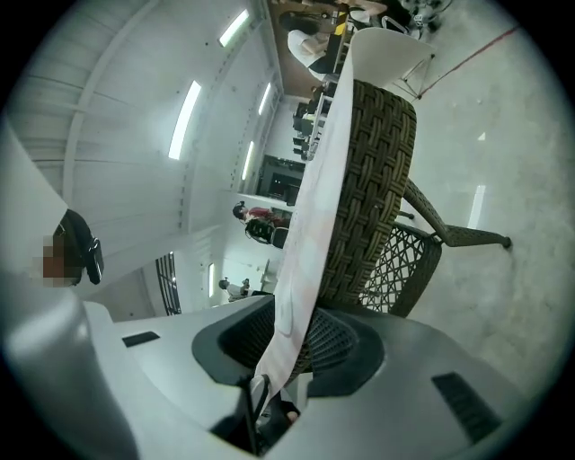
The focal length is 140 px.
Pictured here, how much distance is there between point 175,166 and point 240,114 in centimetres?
245.4

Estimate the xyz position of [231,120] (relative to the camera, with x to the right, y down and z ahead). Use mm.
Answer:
(-1449, -2799, 2756)

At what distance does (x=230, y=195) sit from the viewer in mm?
3575

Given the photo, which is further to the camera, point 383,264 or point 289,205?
point 289,205

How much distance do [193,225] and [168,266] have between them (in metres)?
1.30

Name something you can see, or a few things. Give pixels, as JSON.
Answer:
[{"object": "cloth", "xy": [310, 225]}]

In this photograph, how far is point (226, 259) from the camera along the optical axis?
150.36 inches

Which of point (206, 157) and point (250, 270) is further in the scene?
point (250, 270)

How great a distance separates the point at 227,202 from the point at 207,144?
161.0cm

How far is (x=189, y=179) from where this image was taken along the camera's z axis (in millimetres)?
2154

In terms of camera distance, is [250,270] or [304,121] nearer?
[304,121]

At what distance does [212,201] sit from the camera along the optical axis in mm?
3295

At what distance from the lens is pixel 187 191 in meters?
2.21

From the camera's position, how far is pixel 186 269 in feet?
9.13

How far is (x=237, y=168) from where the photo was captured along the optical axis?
3870mm

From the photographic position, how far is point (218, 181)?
3.29 m

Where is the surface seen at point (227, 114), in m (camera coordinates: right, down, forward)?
(-1.461, -2.807, 2.528)

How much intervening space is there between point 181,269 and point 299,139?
4.60 meters
